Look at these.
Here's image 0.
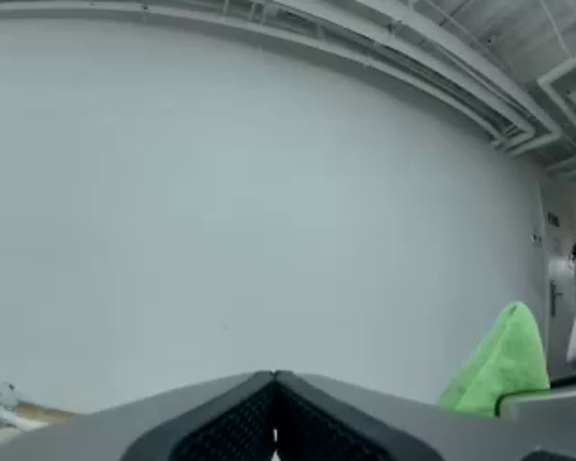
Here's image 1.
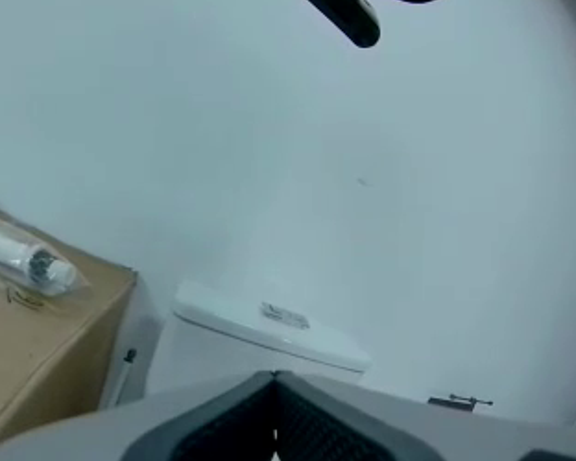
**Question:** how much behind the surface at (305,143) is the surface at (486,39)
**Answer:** by 12.1 centimetres

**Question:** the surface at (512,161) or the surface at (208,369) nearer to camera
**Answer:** It's the surface at (208,369).

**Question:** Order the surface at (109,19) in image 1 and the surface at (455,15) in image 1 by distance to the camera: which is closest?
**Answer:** Should be the surface at (109,19) in image 1.

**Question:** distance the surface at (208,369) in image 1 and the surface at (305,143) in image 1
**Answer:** Around 49.1 centimetres.

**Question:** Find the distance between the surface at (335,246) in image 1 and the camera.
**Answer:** 64.7 centimetres.

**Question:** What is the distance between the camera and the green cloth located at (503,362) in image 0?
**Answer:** Maybe 18.3 centimetres.

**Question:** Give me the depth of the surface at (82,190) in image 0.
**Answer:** Maybe 96.4 centimetres.

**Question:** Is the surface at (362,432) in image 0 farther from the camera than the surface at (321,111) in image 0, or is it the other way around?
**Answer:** I think the surface at (321,111) in image 0.

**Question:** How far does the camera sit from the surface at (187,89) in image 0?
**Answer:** About 123.7 centimetres from the camera.

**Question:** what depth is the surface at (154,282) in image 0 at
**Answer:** It's 99.8 centimetres away.

